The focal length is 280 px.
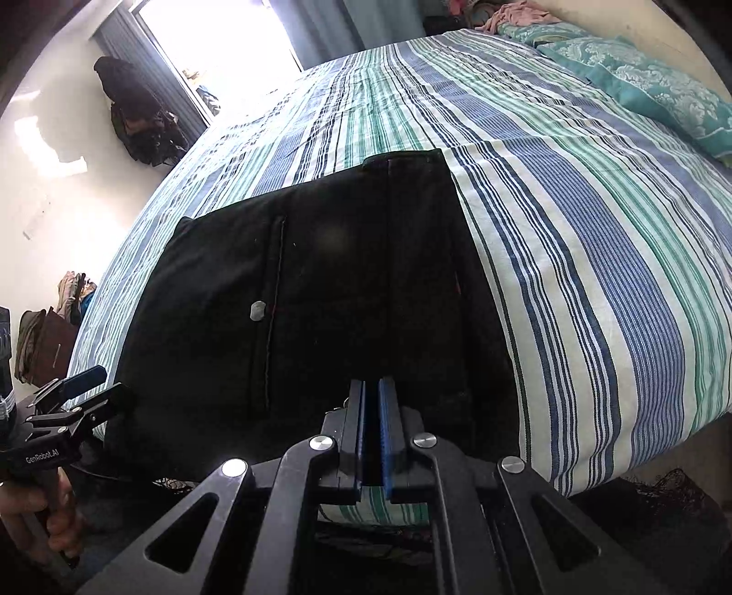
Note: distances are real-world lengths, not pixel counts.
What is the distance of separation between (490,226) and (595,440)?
16.0cm

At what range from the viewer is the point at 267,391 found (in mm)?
127

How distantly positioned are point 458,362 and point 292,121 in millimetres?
664

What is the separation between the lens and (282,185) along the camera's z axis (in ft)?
1.103

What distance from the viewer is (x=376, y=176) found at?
0.506ft

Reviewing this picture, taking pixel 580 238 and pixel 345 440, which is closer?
pixel 345 440

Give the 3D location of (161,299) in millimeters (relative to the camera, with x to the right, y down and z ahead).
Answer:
(-162, -12, 174)

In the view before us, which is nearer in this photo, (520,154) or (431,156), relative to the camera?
(431,156)

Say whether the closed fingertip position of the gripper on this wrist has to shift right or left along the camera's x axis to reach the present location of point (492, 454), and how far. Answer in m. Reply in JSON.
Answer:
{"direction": "right", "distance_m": 0.052}

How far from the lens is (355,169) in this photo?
6.42 inches

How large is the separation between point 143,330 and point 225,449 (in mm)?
124

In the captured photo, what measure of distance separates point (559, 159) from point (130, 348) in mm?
431

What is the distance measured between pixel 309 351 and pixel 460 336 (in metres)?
0.070

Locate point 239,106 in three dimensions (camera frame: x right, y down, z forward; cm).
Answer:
(-73.8, -117.0, 112.7)

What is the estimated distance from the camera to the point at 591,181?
0.179m

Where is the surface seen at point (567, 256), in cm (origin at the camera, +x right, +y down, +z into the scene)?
(13.4, -3.9, 15.4)

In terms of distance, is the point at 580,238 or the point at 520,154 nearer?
the point at 580,238

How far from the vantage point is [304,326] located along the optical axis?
13.6cm

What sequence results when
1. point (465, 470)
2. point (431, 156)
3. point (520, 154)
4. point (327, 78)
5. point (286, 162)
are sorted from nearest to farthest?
point (465, 470), point (431, 156), point (520, 154), point (286, 162), point (327, 78)

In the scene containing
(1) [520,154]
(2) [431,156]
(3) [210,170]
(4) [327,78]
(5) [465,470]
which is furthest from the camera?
(4) [327,78]

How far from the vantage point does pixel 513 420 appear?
0.365 ft

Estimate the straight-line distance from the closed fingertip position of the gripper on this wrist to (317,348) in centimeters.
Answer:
3.3

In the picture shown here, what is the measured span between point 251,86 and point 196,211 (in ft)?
10.102

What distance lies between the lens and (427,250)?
130 mm

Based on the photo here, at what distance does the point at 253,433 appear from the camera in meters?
0.119

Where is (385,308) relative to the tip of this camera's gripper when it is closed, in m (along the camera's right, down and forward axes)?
(0.006, -0.039, 0.000)

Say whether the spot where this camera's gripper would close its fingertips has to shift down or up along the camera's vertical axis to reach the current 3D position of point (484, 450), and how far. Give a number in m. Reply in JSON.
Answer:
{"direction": "down", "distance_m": 0.022}
